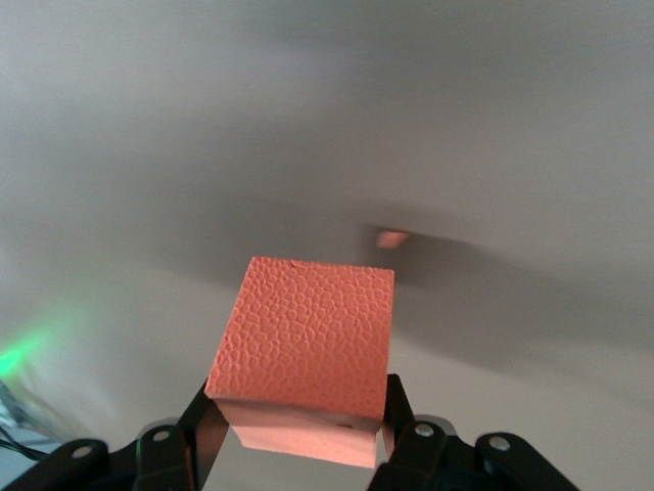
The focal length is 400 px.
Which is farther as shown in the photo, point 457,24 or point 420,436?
point 457,24

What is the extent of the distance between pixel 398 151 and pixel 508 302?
91mm

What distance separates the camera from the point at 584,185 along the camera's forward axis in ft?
0.49

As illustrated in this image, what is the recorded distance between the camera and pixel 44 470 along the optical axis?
97 millimetres

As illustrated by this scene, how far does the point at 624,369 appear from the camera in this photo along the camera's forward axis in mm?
186

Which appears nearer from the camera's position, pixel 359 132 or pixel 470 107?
pixel 470 107

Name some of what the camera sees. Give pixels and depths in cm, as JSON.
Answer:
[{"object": "orange block", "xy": [307, 338], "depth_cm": 13.3}]

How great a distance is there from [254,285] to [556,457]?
0.22 meters

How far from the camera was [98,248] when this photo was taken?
1.029ft

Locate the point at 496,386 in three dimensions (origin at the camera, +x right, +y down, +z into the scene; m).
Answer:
(0.095, 0.079, 0.225)

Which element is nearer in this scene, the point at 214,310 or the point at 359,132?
the point at 359,132

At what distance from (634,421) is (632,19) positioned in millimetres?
188

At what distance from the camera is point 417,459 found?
9.8 cm

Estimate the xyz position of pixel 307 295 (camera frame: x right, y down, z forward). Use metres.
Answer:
(-0.008, 0.018, 0.145)

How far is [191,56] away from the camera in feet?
0.61

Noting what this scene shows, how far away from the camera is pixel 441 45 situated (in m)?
0.14

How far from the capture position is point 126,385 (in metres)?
0.46

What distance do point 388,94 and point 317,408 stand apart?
0.398 ft
